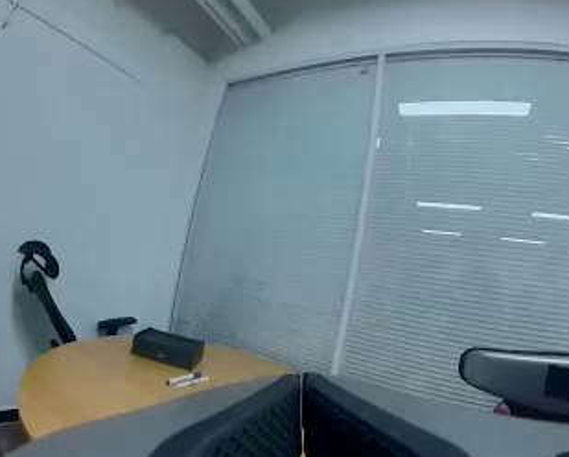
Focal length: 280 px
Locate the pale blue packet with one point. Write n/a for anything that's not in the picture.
n/a
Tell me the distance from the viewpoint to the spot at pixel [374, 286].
4.0 feet
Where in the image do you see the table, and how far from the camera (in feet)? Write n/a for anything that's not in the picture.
[91, 374], 2.5 feet
